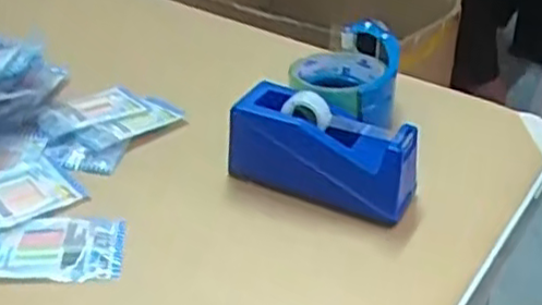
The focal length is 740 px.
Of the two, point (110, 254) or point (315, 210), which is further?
point (315, 210)

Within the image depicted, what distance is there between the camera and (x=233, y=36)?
86.9 centimetres

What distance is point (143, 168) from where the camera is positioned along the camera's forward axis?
63.3 centimetres

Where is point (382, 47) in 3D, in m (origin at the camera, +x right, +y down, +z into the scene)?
(0.107, -0.101, 0.706)

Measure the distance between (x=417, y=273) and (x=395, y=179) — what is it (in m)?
0.077

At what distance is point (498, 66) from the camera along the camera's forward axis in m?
1.852

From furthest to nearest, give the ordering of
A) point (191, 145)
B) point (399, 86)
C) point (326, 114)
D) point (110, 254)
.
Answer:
point (399, 86)
point (191, 145)
point (326, 114)
point (110, 254)

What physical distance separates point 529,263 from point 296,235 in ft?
3.841

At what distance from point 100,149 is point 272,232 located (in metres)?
0.169

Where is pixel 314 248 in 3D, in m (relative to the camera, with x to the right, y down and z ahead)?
(0.034, 0.075, 0.577)

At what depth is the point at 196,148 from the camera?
2.154 feet

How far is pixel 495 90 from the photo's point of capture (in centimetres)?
195.4

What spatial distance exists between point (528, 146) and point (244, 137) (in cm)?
33.6

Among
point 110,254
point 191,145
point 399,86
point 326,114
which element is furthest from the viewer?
point 399,86

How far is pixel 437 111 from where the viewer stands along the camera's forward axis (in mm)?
781

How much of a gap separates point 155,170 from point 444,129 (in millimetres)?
333

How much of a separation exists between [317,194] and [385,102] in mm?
124

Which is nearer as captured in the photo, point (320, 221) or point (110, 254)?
point (110, 254)

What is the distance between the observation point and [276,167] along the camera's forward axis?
0.604m

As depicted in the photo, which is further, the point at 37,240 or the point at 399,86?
the point at 399,86

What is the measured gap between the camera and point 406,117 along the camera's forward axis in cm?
77.9

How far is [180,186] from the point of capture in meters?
0.619

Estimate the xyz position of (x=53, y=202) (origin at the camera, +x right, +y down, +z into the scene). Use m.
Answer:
(-0.167, 0.038, 0.576)
